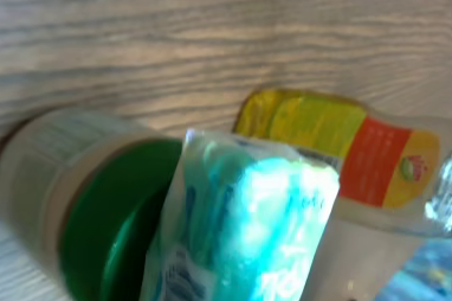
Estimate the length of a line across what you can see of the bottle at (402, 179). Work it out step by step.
Actual size ≈ 5.6 cm
Endpoints: (392, 230), (416, 117)
Size in the image = sqrt((416 - 392)^2 + (230 - 117)^2) = 116 px
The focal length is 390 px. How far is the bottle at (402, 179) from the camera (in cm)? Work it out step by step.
Depth = focal length * actual size / size in the image = 390 * 5.6 / 116 = 18.8 cm
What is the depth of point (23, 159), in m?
0.13
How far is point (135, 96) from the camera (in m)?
0.18
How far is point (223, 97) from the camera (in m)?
0.23
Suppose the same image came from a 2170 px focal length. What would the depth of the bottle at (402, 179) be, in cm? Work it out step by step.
Depth = focal length * actual size / size in the image = 2170 * 5.6 / 116 = 104.8 cm
